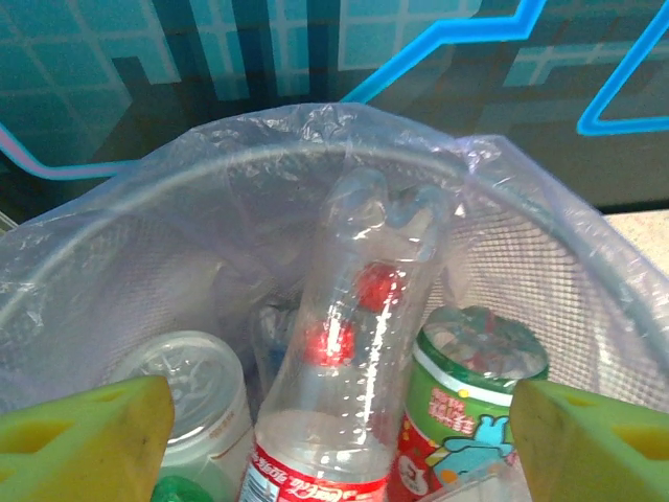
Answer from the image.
Suppose the photo is turned upside down. Does the green-labelled bottle at 460,418 end up nearer the bottom than the crinkly translucent liner at 314,146? -> No.
To bring the whitish bottle at 199,387 into the middle of the view after focusing on the green-labelled bottle at 460,418, should I tell the operator to pan left or right? -> Left.
To put the whitish bottle at 199,387 on the opposite side of the crinkly translucent liner at 314,146 in the camera's view, should it be moved right or left? -> Right.
If objects were handed over in order from the top of the image to the bottom, which of the green-labelled bottle at 460,418 or the crinkly translucent liner at 314,146 would be handed over last? -> The green-labelled bottle.
